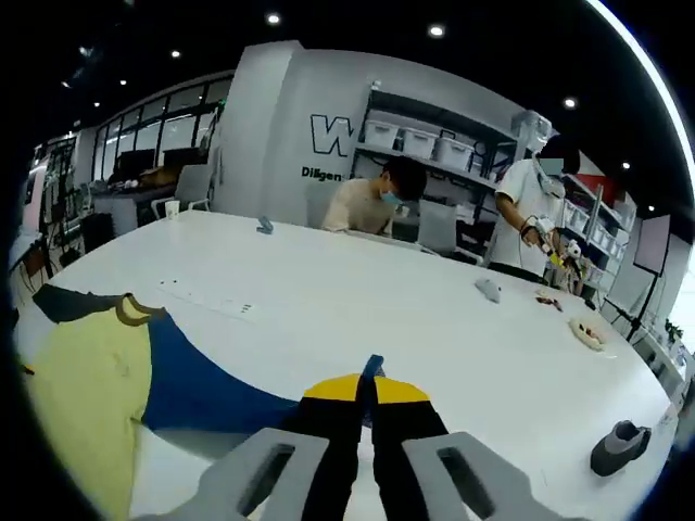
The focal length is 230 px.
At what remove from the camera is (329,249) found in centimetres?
75.7

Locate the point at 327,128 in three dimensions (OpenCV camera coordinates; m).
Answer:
(-0.357, -1.602, 2.195)

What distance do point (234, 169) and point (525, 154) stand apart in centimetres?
305.2

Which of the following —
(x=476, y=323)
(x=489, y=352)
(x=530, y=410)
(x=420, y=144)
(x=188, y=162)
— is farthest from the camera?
(x=188, y=162)

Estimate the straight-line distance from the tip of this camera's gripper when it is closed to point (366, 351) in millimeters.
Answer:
246

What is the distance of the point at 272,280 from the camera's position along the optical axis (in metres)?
0.498

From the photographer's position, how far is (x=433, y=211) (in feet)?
6.059

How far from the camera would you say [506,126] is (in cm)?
197.5

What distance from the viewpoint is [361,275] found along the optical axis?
62.2 centimetres

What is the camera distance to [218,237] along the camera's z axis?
66.4 cm

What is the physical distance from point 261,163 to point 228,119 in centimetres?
74.2

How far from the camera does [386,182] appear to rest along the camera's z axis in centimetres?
106.1

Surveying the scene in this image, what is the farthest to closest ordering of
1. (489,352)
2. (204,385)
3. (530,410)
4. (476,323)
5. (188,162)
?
(188,162), (476,323), (489,352), (530,410), (204,385)

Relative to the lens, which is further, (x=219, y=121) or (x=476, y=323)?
(x=219, y=121)

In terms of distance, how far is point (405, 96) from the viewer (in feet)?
4.997

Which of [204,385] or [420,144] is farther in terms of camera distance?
[420,144]

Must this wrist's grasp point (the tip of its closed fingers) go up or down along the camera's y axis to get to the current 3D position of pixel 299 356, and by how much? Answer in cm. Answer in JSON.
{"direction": "down", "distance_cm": 7.1}

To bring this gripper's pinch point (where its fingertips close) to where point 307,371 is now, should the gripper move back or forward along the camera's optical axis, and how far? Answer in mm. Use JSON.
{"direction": "forward", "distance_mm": 169}

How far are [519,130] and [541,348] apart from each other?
7.767 feet

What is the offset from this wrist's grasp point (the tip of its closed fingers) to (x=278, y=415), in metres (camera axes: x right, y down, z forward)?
(-0.106, 0.113, 0.092)

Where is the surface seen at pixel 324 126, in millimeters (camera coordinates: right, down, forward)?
(-394, -1630, 2183)

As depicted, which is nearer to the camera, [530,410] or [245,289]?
[530,410]

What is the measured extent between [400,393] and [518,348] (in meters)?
0.511

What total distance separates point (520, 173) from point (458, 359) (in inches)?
41.10

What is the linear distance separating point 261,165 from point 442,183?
200.2 centimetres

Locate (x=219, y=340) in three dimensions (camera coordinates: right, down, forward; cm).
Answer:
(-21.7, 10.7, 29.8)

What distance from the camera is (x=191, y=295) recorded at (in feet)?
1.212
